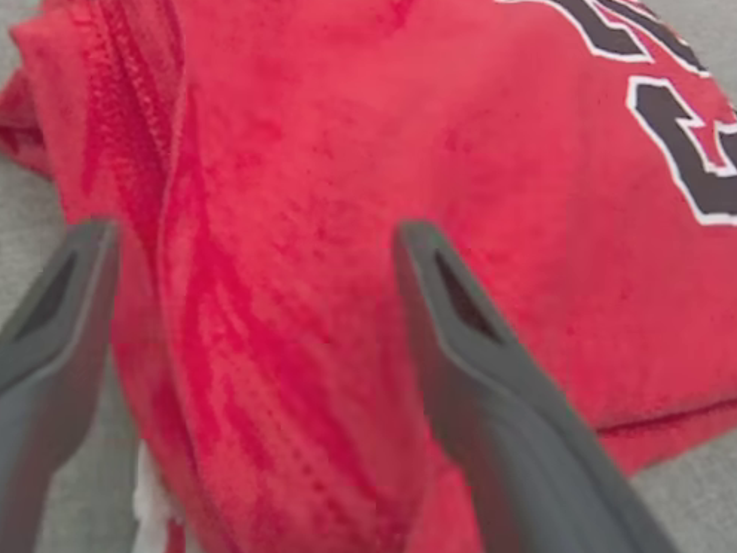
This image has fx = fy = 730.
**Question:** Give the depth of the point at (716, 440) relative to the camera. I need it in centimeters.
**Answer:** about 19.1cm

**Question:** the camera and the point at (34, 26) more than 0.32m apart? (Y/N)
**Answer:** N

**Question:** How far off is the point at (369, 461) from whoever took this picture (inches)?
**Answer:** about 4.3in

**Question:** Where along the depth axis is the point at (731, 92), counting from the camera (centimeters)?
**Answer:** about 29.9cm

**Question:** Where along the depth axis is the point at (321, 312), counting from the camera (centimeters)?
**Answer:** about 11.9cm

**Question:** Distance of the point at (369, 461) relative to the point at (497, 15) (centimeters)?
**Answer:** about 13.0cm

